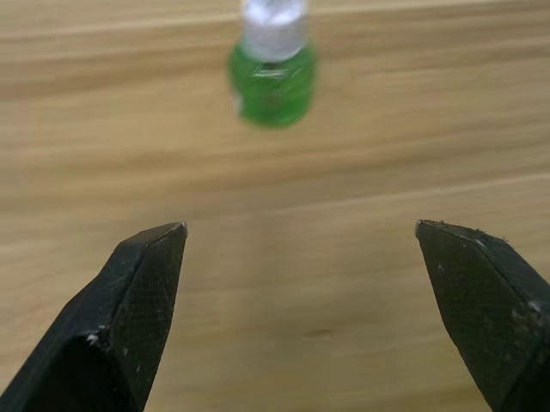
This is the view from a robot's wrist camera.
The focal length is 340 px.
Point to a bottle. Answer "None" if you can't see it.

(273, 77)

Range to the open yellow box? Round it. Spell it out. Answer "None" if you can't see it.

None

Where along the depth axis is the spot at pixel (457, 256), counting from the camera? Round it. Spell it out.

eight centimetres

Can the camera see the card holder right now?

no

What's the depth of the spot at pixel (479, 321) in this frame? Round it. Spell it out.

seven centimetres

